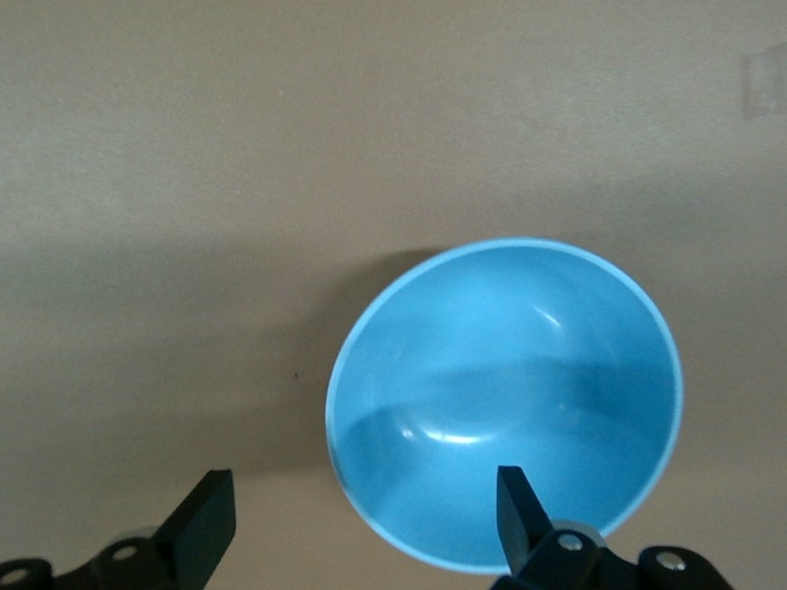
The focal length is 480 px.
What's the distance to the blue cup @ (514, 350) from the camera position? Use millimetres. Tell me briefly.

The camera sees the blue cup @ (514, 350) at a depth of 221 mm.

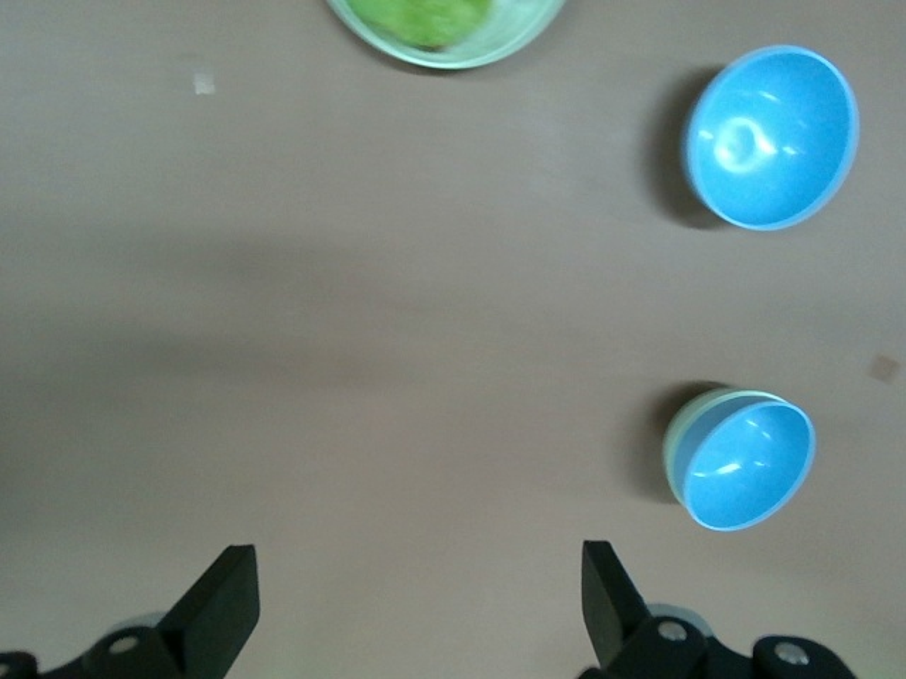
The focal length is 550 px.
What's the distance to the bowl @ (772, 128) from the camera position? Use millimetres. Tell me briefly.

The camera sees the bowl @ (772, 128) at a depth of 464 mm.

